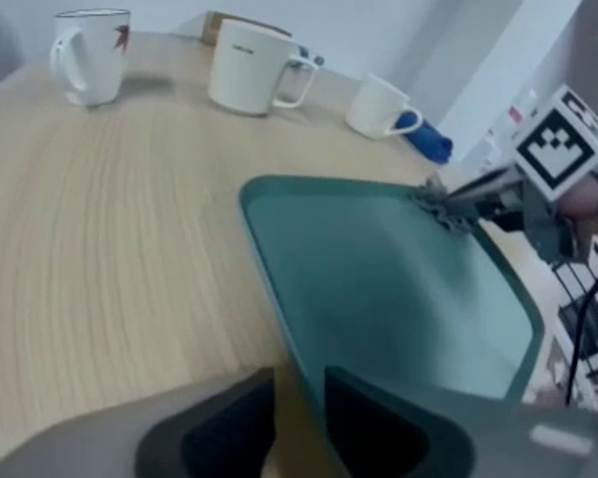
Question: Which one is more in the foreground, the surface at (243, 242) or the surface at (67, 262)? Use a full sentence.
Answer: Of the surface at (243, 242) and the surface at (67, 262), nearest the camera position is the surface at (67, 262).

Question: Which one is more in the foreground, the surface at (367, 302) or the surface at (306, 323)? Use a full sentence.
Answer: Of the surface at (367, 302) and the surface at (306, 323), nearest the camera position is the surface at (306, 323).

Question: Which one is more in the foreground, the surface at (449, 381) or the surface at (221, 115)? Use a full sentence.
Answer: Of the surface at (449, 381) and the surface at (221, 115), nearest the camera position is the surface at (449, 381).

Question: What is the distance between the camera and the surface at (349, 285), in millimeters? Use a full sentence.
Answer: The z-distance from the camera to the surface at (349, 285) is 157 mm.

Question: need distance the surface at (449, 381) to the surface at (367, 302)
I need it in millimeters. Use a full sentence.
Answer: The straight-line distance between the surface at (449, 381) and the surface at (367, 302) is 86 mm.

